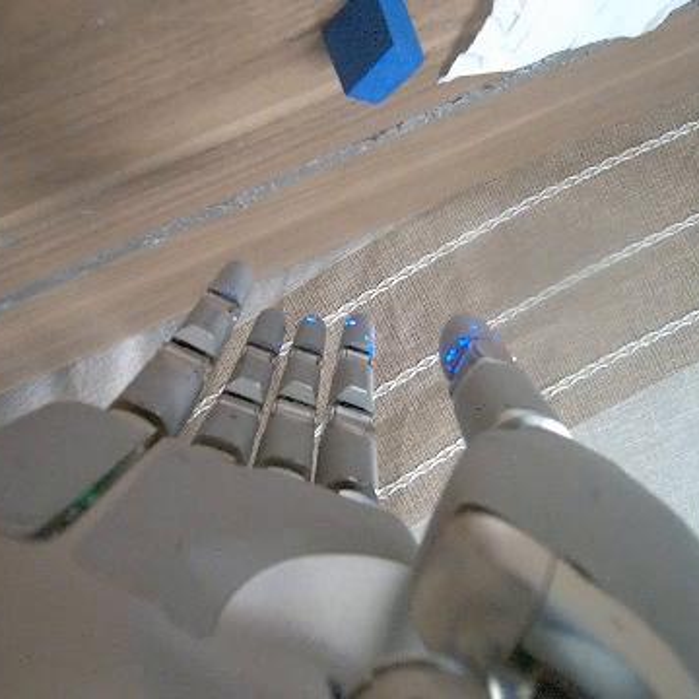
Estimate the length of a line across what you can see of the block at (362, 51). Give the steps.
Physical span ≈ 3.3 cm
Opposite edges: (333, 63), (416, 31)
Apparent span = √((416 - 333)² + (63 - 31)²) = 89 px
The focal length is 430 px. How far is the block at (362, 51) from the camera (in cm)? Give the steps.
Depth = focal length × physical span / apparent span = 430 × 3.3 / 89 = 15.9 cm
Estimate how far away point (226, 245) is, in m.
0.362
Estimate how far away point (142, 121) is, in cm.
17.7
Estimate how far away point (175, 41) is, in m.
0.147
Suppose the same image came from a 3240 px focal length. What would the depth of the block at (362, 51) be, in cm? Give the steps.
Depth = focal length × physical span / apparent span = 3240 × 3.3 / 89 = 120.1 cm
